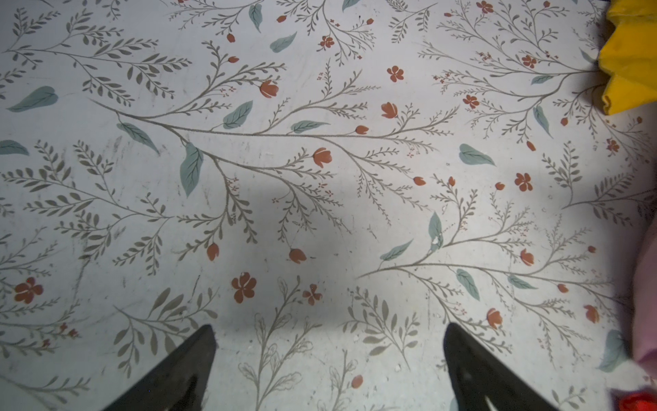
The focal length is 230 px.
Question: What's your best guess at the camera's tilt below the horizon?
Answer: 72 deg.

